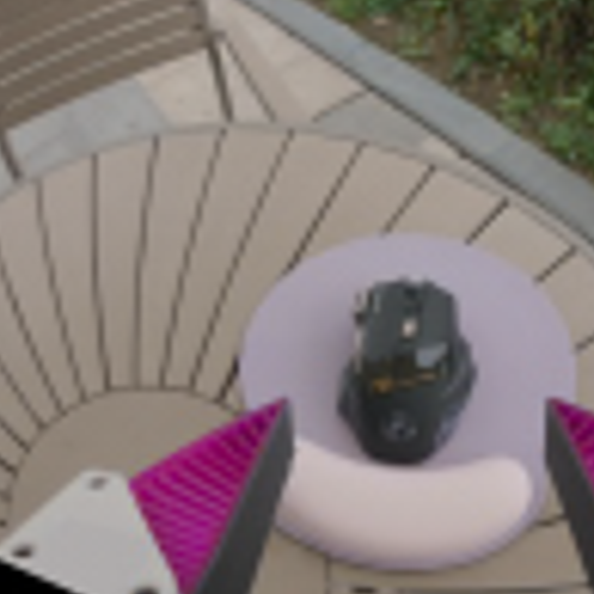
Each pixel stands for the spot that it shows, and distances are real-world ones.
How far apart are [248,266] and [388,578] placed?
256 mm

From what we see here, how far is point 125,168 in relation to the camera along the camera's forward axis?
0.515m

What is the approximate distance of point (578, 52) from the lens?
4.434ft

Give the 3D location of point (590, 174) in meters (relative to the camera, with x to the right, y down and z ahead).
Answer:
(0.831, -0.336, 1.335)

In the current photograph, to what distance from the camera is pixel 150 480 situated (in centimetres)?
12.0

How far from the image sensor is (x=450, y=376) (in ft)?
1.048

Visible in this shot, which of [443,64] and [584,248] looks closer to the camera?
[584,248]

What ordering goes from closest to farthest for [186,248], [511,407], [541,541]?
[541,541], [511,407], [186,248]

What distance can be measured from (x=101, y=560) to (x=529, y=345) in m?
0.334

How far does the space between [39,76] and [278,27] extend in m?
1.341

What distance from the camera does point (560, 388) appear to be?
0.332 m

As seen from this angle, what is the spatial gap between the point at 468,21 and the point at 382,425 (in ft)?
5.529

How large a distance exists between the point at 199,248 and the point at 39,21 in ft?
2.272

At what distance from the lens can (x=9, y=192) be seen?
52.4 cm

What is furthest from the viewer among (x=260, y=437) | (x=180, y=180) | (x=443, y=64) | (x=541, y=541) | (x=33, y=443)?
(x=443, y=64)

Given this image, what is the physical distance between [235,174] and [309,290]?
0.496 ft

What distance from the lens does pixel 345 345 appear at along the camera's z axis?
1.238 feet

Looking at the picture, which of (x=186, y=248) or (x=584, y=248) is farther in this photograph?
(x=186, y=248)

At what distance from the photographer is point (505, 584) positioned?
0.276 meters

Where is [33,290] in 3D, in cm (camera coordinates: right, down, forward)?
(-24.4, 0.5, 44.8)

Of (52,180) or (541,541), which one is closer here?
(541,541)

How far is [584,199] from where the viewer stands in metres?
1.289

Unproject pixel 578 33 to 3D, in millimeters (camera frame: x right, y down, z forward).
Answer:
(849, -807, 1343)
